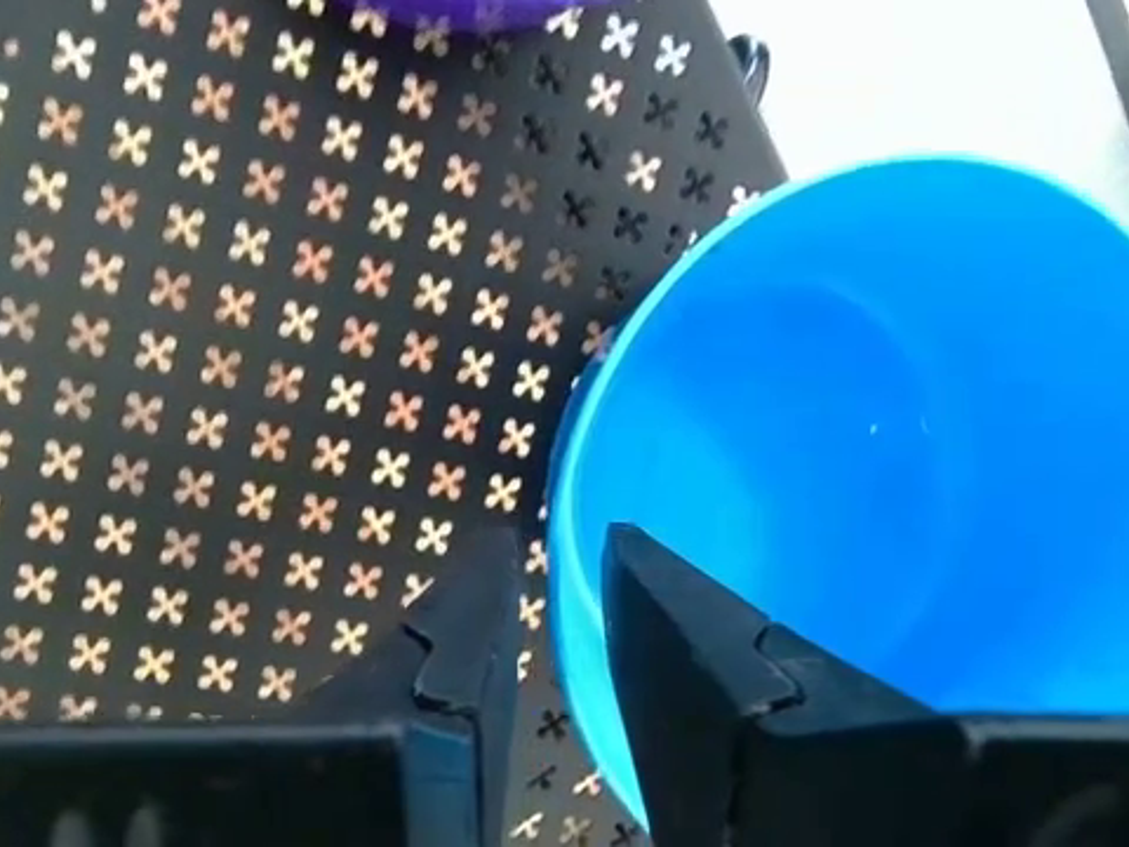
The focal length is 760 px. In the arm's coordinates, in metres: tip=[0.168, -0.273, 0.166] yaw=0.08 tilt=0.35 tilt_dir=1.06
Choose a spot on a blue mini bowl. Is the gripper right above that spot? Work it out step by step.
Blue mini bowl: at (906, 448)
Going straight down, the gripper lands at: (474, 479)
Error right in the picture ≈ 0.127 m
Error up in the picture ≈ 0.004 m
Picture right, in the arm's axes = (cos(yaw), sin(yaw)) = (cos(0.08), sin(0.08)) = (0.997, 0.080)
Picture up, in the arm's axes = (-sin(yaw), cos(yaw)) = (-0.080, 0.997)
Move = error right × picture right + error up × picture up = 0.127 × (0.997, 0.080) + 0.004 × (-0.080, 0.997) = (0.126, 0.014) m
New position = tip + move = (0.168, -0.273) + (0.126, 0.014) = (0.294, -0.259) m
Distance to move = √(0.126² + 0.014²) = 0.127 m
Lined up (within 0.02 m)? 0.127 ≥ 0.02, so no
